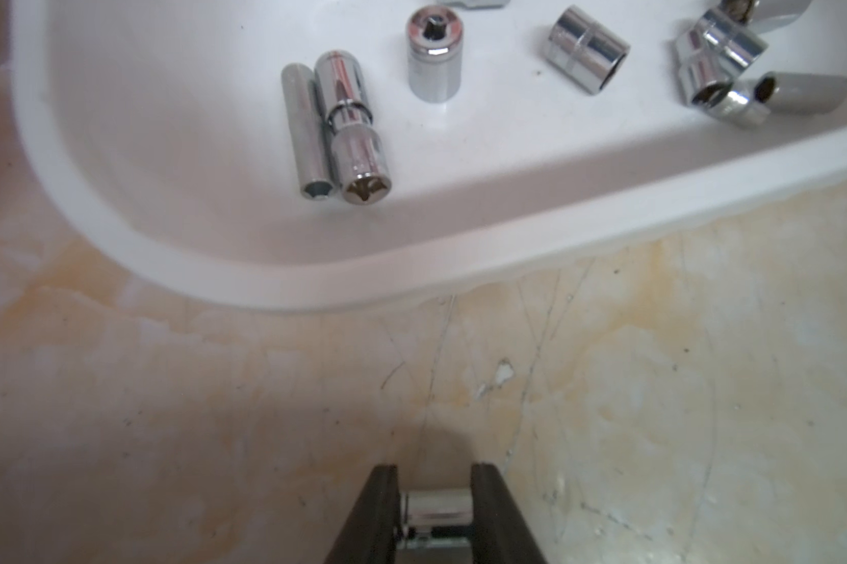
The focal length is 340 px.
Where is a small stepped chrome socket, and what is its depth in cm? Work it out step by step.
Pixel: (357, 153)
Edges: (330, 51), (369, 204)
Size in pixels = sqrt((369 - 330)^2 + (204 - 51)^2) = 158 px
Physical size: about 5.1 cm
Depth = focal length * physical size / size in pixels = 340 * 5.1 / 158 = 11.0 cm
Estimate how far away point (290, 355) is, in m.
0.109
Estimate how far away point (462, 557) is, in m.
0.096
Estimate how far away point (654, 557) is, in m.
0.097
